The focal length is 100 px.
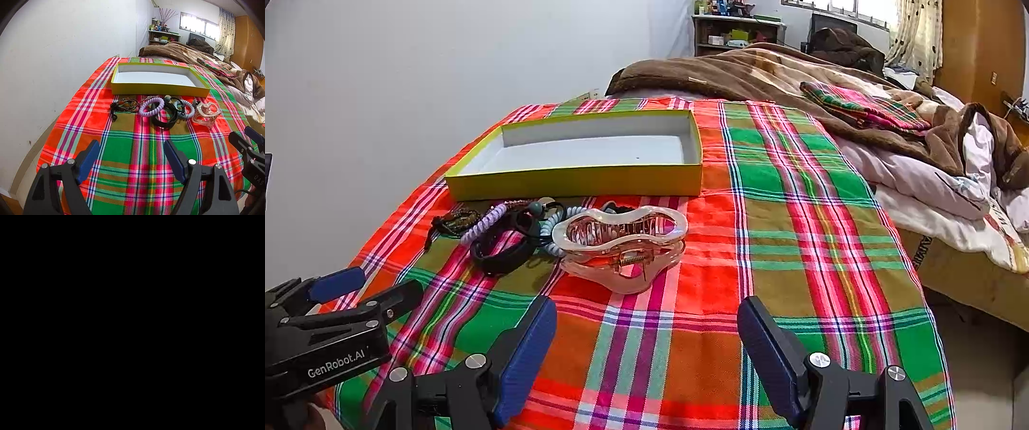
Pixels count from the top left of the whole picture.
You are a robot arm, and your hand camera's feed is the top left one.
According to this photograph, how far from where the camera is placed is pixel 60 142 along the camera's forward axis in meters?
0.151

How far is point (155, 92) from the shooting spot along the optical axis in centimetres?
23.8

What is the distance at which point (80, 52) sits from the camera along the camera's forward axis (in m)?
0.707

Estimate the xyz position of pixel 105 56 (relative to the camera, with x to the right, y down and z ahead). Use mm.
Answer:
(-297, -677, 1031)

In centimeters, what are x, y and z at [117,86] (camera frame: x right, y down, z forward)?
(-3.1, -6.3, 22.6)

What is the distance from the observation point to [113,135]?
168mm

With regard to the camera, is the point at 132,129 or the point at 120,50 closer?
the point at 132,129

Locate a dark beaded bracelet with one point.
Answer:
[125, 105]

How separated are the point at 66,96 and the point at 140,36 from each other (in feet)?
5.533

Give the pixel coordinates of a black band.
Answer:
[164,121]

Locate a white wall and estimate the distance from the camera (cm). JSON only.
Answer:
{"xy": [58, 66], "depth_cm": 58.4}

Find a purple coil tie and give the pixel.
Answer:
(151,109)

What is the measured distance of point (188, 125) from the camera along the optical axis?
181 millimetres

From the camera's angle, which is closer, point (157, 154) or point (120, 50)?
point (157, 154)

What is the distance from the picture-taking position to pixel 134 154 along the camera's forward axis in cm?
14.4

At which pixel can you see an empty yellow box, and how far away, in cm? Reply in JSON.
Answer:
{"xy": [159, 90], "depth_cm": 23.3}

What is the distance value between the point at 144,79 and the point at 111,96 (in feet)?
0.398

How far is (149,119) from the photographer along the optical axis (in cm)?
19.2

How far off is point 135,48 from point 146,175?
191.8 centimetres

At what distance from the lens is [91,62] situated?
0.894 m

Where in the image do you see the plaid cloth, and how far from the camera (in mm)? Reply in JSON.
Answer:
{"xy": [146, 148], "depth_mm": 150}

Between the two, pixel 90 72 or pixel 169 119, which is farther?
pixel 90 72

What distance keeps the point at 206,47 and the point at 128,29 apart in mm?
1772
